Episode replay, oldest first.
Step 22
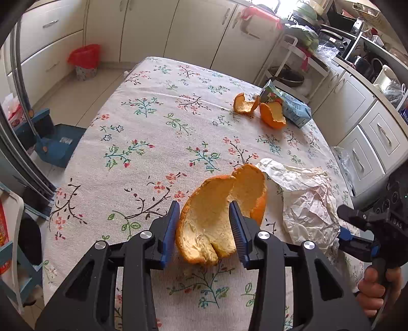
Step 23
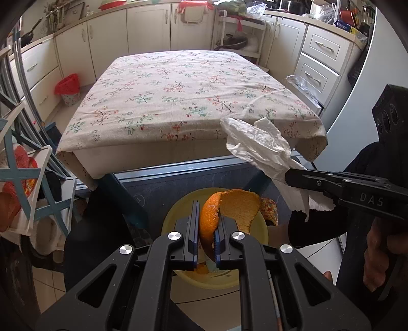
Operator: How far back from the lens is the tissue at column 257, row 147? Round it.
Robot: ~6 inches
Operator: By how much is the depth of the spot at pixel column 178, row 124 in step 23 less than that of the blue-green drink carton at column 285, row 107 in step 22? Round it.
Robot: 3 inches
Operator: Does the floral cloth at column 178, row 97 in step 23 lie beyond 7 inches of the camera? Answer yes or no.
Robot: Yes
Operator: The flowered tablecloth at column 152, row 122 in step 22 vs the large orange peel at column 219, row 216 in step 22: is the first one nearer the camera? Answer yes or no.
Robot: No
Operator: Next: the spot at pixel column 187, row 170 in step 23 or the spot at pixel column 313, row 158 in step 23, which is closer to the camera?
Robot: The spot at pixel column 313, row 158 in step 23
